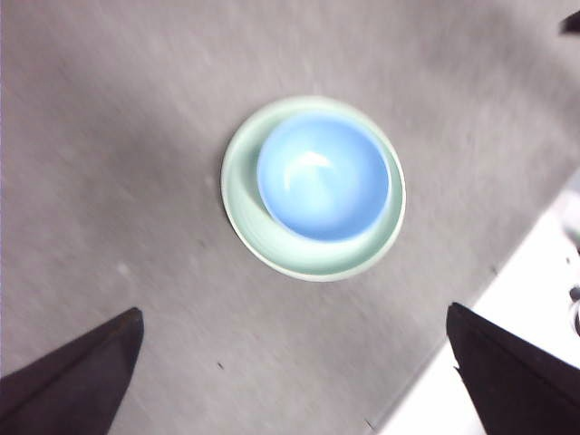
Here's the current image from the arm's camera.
Operator: Quick check: is the blue bowl at <323, 168> more than 20 cm away from the fingertips on the gripper, as the crow flies? (yes/no)
Robot: Yes
Operator: In this photo, which way must the blue bowl at <323, 168> travel vertically to reach the green plate at <304, 258>: up or down?
Robot: Down
Operator: Would the fingertips undershoot the green plate at <304, 258> if the gripper advanced 17 cm? (yes/no)
Robot: Yes
